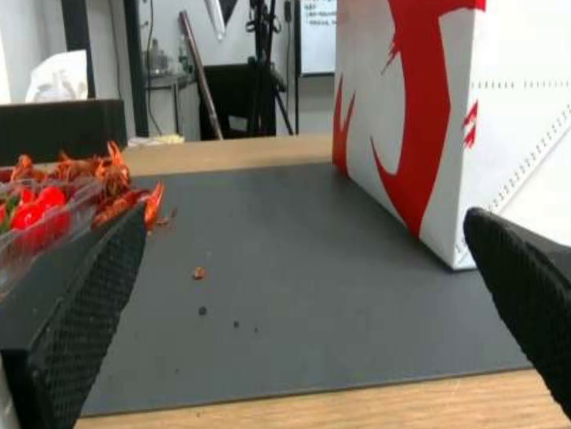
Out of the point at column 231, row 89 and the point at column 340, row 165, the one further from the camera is the point at column 231, row 89.
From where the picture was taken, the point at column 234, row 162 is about 0.594 m away.
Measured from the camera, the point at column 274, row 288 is 0.262 m away.
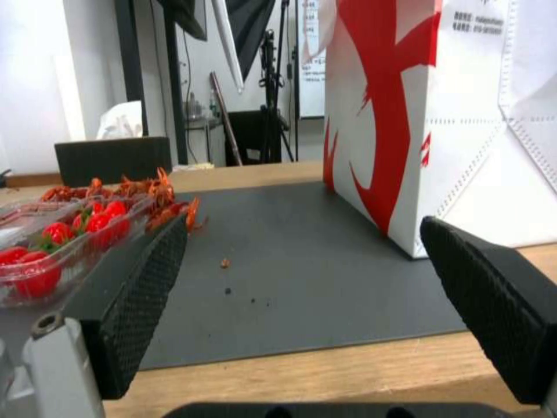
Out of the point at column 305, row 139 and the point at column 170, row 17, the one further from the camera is the point at column 305, row 139.
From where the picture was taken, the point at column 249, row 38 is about 1.281 m away.
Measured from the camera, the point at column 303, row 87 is 2.496 m away.
